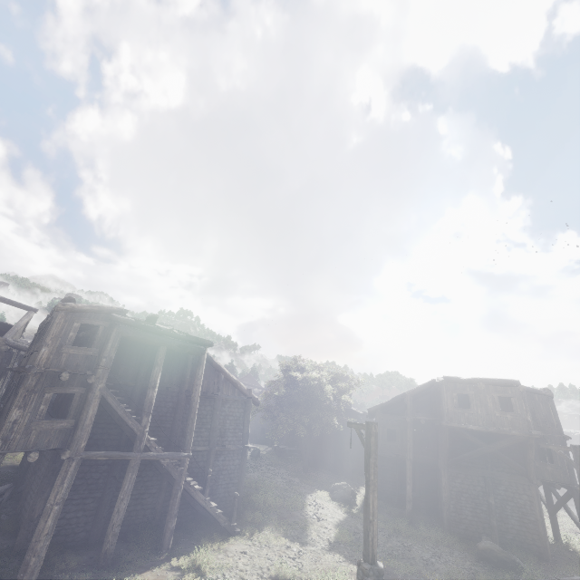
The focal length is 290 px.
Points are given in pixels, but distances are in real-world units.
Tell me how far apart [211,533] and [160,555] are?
3.10m

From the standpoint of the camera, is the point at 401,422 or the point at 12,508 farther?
the point at 401,422

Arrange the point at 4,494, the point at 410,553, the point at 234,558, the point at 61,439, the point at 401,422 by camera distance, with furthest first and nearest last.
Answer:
the point at 401,422
the point at 410,553
the point at 4,494
the point at 234,558
the point at 61,439

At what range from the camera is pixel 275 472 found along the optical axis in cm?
2661

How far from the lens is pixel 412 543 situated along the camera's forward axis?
16.6m

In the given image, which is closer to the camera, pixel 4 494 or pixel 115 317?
pixel 115 317

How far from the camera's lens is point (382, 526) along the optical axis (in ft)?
59.9

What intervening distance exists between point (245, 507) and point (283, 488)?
484 cm

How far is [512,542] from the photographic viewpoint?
17500mm

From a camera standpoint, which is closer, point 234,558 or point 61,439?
point 61,439

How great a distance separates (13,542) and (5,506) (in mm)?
2749

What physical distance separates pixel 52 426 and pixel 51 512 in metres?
2.88

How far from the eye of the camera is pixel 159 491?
1481 cm

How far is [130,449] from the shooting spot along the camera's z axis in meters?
14.4

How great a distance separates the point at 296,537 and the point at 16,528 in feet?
41.5

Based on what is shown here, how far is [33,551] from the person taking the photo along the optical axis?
982cm

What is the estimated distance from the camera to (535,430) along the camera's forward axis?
19344 mm

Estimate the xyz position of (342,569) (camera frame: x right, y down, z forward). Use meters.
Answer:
(2.31, 12.40, 12.86)

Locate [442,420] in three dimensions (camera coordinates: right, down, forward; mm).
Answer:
(10860, 9249, 20625)

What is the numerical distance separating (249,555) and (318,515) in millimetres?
6672

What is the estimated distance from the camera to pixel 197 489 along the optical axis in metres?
14.0

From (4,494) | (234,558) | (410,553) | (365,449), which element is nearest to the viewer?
(365,449)

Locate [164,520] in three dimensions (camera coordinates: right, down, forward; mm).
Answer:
(-6354, 11675, 14680)
